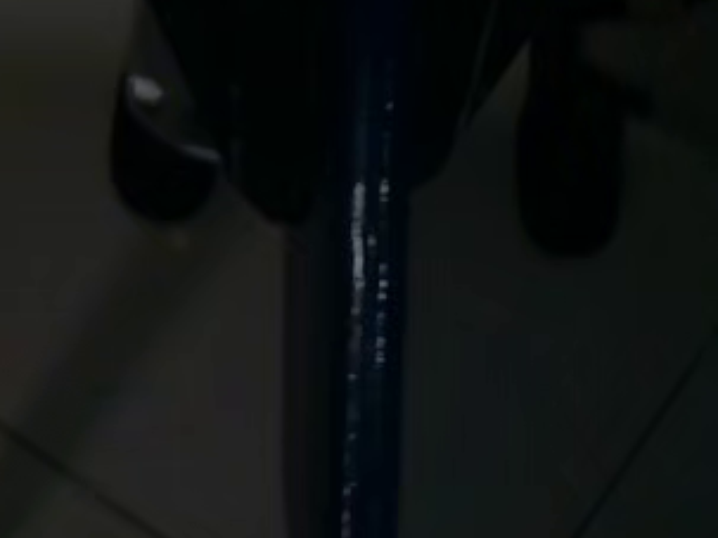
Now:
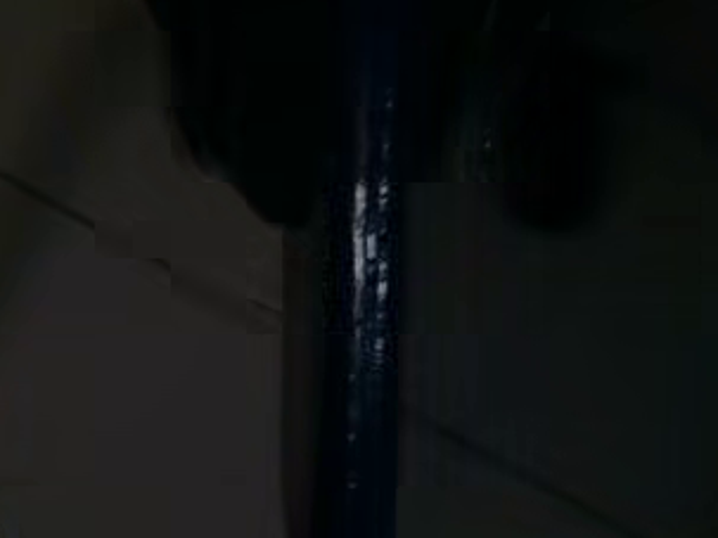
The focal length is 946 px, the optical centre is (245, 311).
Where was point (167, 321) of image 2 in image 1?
out of view
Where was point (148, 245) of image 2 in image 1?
[137, 507]
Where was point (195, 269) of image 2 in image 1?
[181, 534]
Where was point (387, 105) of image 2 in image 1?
on the gripper
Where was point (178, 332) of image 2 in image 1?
out of view
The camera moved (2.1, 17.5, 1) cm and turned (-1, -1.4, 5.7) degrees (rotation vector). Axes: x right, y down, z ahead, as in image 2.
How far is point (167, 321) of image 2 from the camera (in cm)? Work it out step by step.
Match in image 1: out of view, so can't triangulate
Estimated depth: about 64.9 cm
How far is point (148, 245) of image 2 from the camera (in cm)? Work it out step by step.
Match in image 1: (137, 507)
Lens distortion: small
Without the rotation = (137, 507) rotated by (1, 1.4, -5.7) degrees = (180, 498)
Parallax in y = 498 - 245 = 253 px
Pixels from centre = 498 - 311 = 187 px
Depth = (focal length * move down - pixels from centre * move ahead) / parallax = (946 * 17.5 - 187 * 1) / 253 = (16555 - 187) / 253 = 16368 / 253 = 64.7 cm
